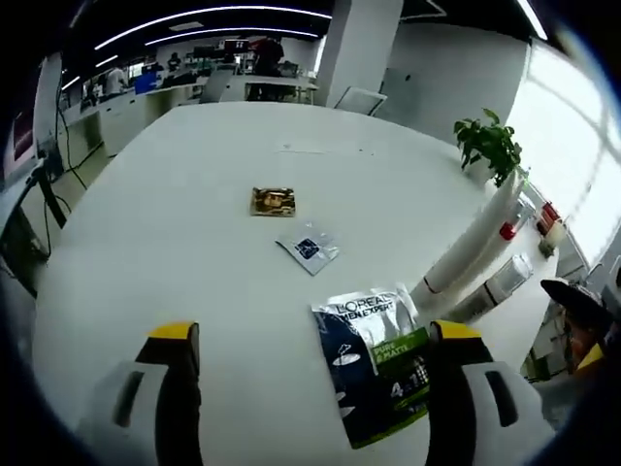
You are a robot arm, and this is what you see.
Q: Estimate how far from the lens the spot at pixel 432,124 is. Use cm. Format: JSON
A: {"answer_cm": 221.1}
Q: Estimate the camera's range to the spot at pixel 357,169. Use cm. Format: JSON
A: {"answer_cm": 42.9}
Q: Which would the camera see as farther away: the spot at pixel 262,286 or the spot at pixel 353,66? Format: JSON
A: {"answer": "spot at pixel 353,66"}
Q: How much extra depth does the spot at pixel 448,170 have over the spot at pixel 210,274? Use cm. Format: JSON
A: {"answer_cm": 44.7}
